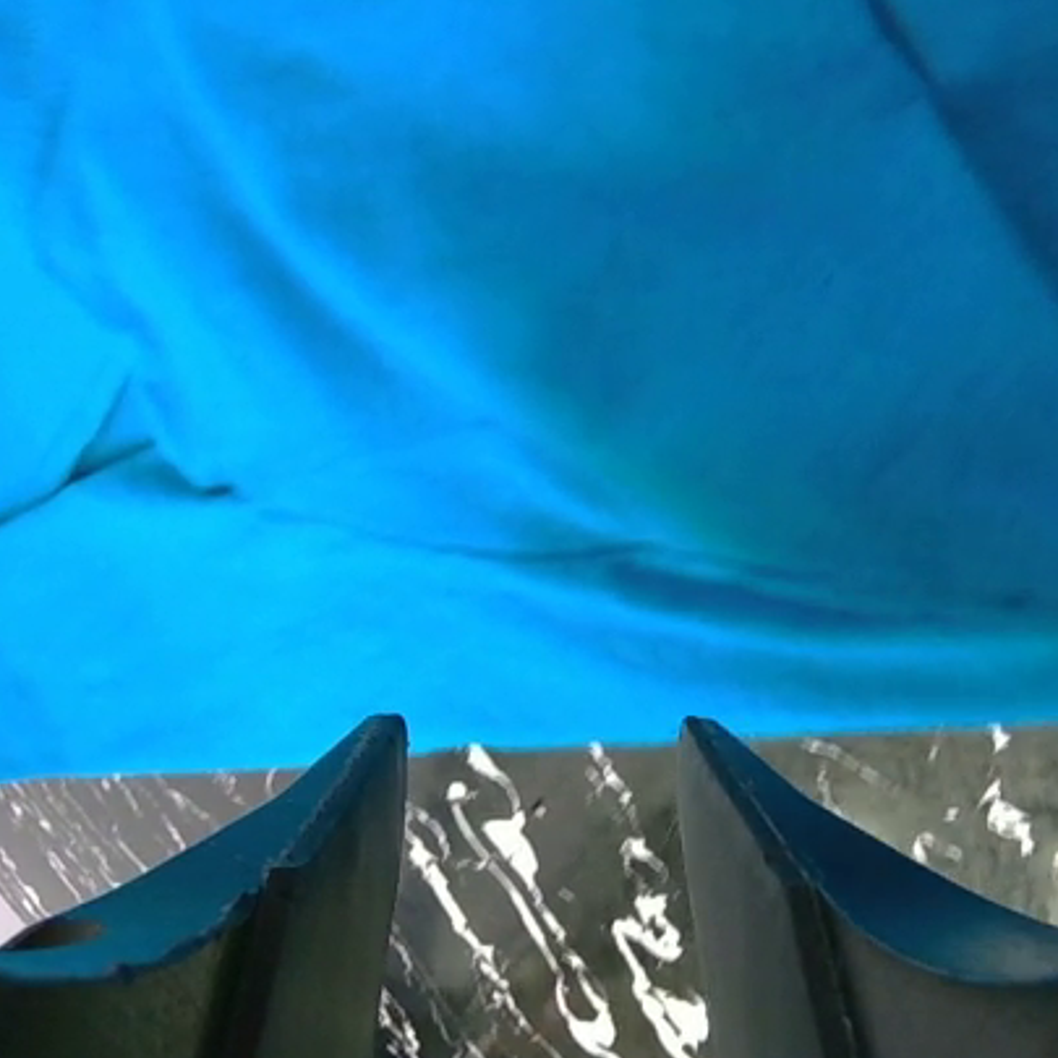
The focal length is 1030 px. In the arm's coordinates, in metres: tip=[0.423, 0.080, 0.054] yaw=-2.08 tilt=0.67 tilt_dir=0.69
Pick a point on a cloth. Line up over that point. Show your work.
Cloth: at (502, 353)
Spot straight below the gripper: (667, 611)
Gap right in the image ≈ -0.030 m
Gap up in the image ≈ 0.039 m
Image right, in the arm's axes = (cos(yaw), sin(yaw)) = (cos(-2.08), sin(-2.08)) = (-0.487, -0.873)
Image up, in the arm's axes = (-sin(yaw), cos(yaw)) = (0.873, -0.487)
Move = gap right × image right + gap up × image up = -0.030 × (-0.487, -0.873) + 0.039 × (0.873, -0.487) = (0.049, 0.007) m
Goal = tip + move = (0.423, 0.080) + (0.049, 0.007) = (0.472, 0.087) m
Distance to move = √(0.049² + 0.007²) = 0.049 m
Lined up to begin with (within 0.02 m)? 0.049 ≥ 0.02, so no
